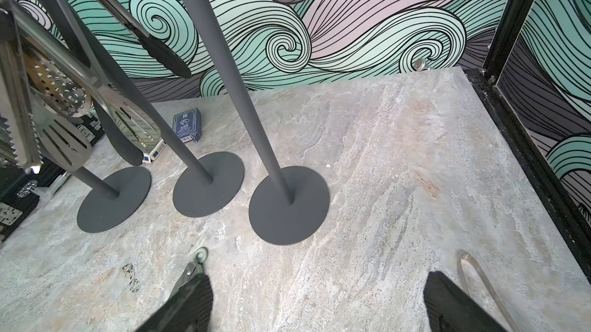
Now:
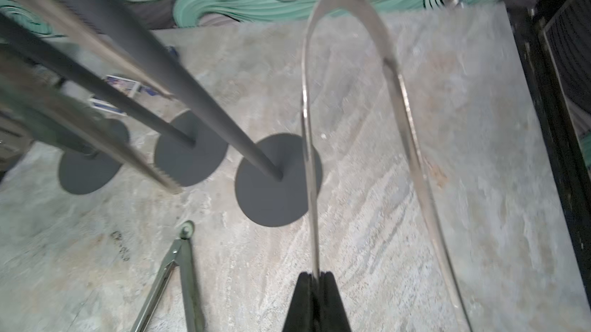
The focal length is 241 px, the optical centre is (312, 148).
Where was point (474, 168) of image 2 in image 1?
[461, 180]
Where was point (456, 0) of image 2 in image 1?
[423, 66]
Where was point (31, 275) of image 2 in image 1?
[29, 316]
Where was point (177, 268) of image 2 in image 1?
hidden
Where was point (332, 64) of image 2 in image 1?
[330, 113]
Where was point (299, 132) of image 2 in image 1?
[307, 164]
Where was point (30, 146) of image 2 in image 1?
[55, 194]
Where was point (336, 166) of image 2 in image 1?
[341, 189]
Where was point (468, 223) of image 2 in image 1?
[465, 225]
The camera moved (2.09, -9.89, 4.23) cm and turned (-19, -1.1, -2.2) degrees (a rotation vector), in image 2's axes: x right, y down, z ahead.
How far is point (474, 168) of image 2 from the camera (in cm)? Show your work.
Match in image 1: (461, 180)
Lens distortion: small
Without the rotation = (461, 180) rotated by (19, 1.1, 2.2) degrees = (469, 105)
Disparity in y = 105 - 168 = -63 px
Pixels from centre = 105 - 148 = -43 px
Depth = (focal length * move down - pixels from centre * move ahead) / disparity = (241 * (-9.89) - (-43) * 4.23) / (-63) = (-2383.49 - (-181.89)) / (-63) = -2201.6 / (-63) = 34.9 cm
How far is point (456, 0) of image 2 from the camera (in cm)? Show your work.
Match in image 1: (423, 66)
Lens distortion: small, but non-square pixels can throw off triangulation
Estimated depth ≈ 44.8 cm
